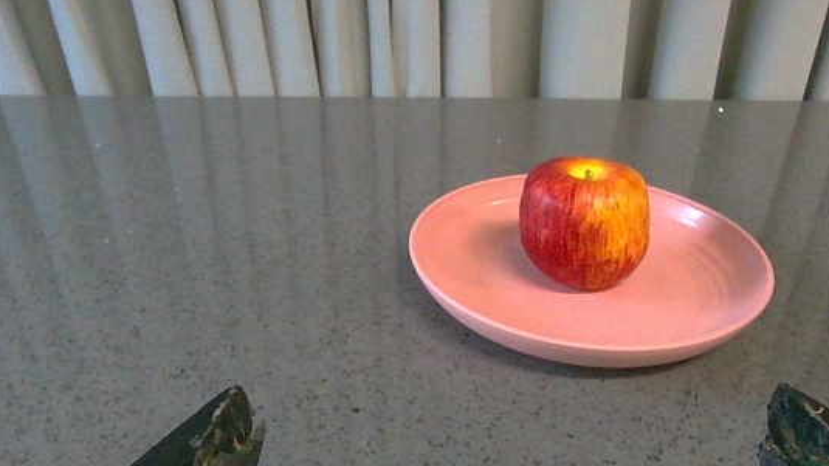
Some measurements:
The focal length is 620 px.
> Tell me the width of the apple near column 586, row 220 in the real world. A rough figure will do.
0.07 meters
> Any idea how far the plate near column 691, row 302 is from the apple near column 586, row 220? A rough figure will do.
0.08 meters
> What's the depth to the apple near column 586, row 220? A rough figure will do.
0.30 meters
